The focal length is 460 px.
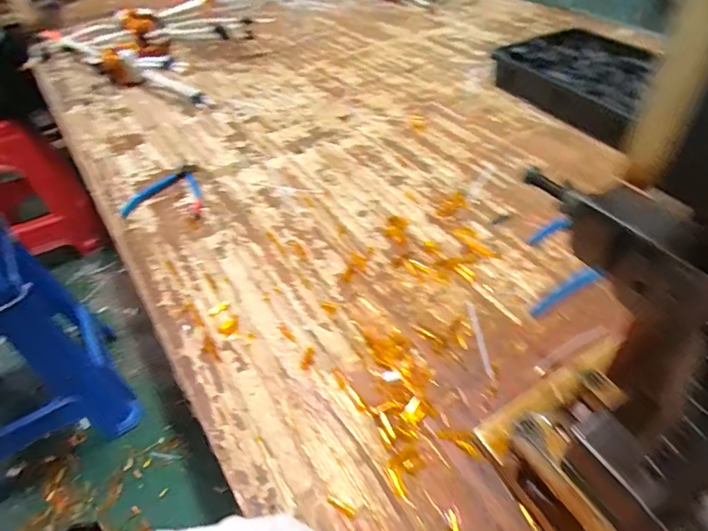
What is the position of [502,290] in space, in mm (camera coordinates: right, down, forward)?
(175, 29, 532)

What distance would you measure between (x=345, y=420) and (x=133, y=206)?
0.46 meters

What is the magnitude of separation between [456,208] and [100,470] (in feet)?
3.63

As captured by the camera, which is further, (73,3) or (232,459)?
(73,3)

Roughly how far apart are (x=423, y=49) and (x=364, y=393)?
902 millimetres

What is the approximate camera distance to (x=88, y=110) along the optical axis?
89.9 centimetres

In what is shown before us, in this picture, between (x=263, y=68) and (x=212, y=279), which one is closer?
(x=212, y=279)

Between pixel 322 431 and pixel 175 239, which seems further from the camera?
pixel 175 239

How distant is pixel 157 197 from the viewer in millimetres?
688

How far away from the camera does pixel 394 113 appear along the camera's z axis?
2.876 ft

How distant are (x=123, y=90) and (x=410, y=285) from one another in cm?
75.4

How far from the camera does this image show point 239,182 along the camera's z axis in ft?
2.36

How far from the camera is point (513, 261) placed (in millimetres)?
559

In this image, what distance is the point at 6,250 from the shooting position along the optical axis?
1039 millimetres

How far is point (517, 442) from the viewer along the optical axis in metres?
0.33

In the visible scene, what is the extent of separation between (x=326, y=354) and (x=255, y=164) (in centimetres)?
38.9

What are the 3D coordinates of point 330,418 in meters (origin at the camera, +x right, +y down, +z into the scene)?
(-0.021, 0.143, 0.432)

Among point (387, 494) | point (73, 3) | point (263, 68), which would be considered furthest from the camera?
point (73, 3)

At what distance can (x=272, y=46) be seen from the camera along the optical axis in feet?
3.53

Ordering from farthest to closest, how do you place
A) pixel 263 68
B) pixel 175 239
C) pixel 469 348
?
pixel 263 68
pixel 175 239
pixel 469 348

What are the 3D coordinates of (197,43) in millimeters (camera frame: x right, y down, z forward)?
(-349, -497, 1046)

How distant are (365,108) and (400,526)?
0.73 m

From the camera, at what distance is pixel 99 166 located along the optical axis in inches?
29.67
